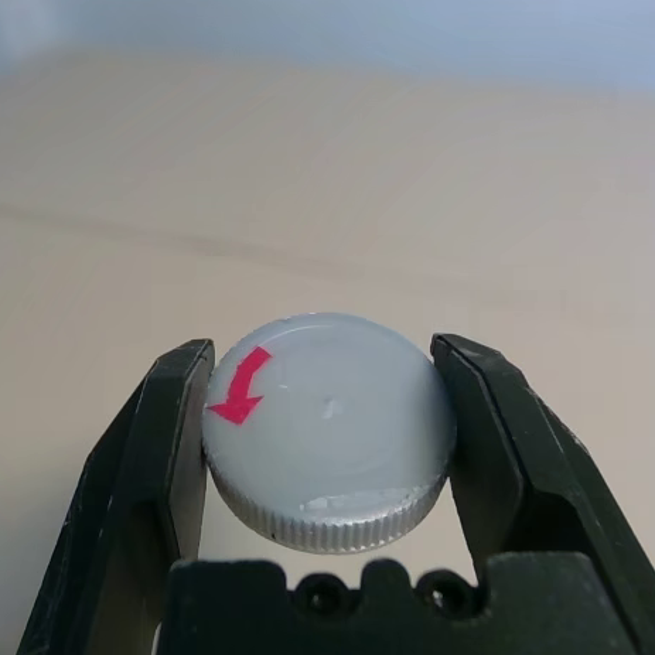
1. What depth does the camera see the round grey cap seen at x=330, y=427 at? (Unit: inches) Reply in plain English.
The z-distance from the camera to the round grey cap seen at x=330, y=427 is 4.0 inches.
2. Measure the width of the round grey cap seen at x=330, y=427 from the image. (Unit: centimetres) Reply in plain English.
The span of the round grey cap seen at x=330, y=427 from edge to edge is 4.6 centimetres.
